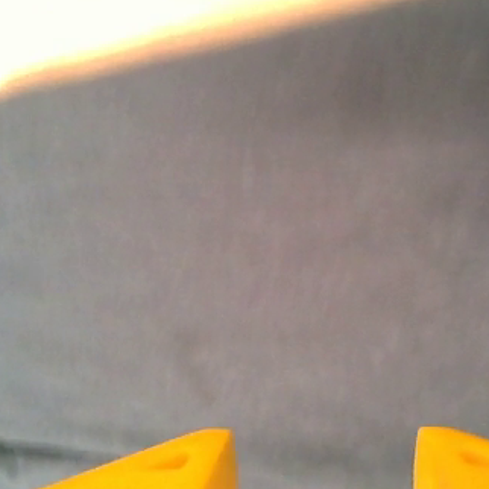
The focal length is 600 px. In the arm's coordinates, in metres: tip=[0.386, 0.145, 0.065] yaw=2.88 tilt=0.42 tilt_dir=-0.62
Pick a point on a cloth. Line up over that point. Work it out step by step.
Cloth: at (366, 263)
Going straight down, the gripper lands at: (408, 319)
Gap right in the picture ≈ -0.011 m
Gap up in the picture ≈ 0.013 m
Picture right, in the arm's axes = (cos(yaw), sin(yaw)) = (cos(2.88), sin(2.88)) = (-0.966, 0.259)
Picture up, in the arm's axes = (-sin(yaw), cos(yaw)) = (-0.259, -0.966)
Move = gap right · picture right + gap up · picture up = -0.011 · (-0.966, 0.259) + 0.013 · (-0.259, -0.966) = (0.007, -0.015) m
New position = tip + move = (0.386, 0.145) + (0.007, -0.015) = (0.393, 0.130) m
Length of the move = √(0.007² + (-0.015)²) = 0.017 m
Lined up to begin with (within 0.02 m)? 0.017 < 0.02, so yes
